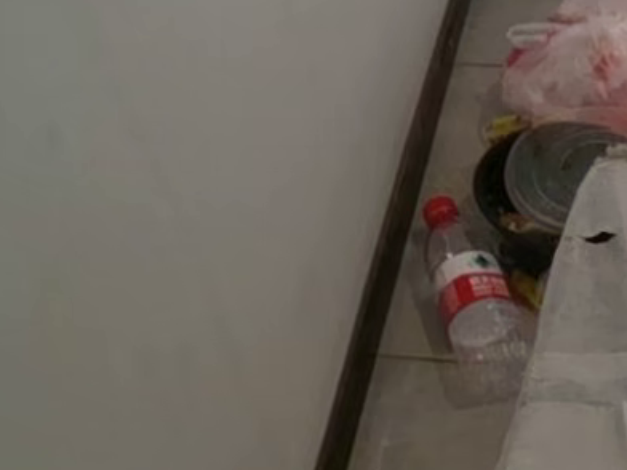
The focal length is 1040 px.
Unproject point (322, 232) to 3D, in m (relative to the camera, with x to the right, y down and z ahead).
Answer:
(0.010, -0.002, 0.821)

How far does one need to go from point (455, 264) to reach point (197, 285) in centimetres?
35.3

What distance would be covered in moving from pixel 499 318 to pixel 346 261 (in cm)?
13.9

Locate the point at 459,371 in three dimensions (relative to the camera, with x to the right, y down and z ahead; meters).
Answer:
(0.127, 0.119, 0.908)

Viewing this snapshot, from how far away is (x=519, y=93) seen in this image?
1.030m

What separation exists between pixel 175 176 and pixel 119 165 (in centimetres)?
5.8

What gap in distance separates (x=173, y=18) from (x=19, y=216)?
6.23 inches

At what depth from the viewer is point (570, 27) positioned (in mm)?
1032

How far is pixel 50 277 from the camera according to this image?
477mm

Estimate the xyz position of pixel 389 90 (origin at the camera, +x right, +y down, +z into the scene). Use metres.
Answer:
(0.072, -0.134, 0.982)

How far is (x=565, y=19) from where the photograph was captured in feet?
3.550

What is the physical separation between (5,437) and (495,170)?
604mm

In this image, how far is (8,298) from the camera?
45.2 centimetres

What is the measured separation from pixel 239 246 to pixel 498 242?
14.28 inches

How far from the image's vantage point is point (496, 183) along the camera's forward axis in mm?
959

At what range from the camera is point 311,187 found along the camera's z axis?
0.790 meters

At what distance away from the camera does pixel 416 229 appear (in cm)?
103.8

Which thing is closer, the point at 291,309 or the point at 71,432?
the point at 71,432

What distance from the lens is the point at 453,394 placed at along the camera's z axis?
0.895 metres
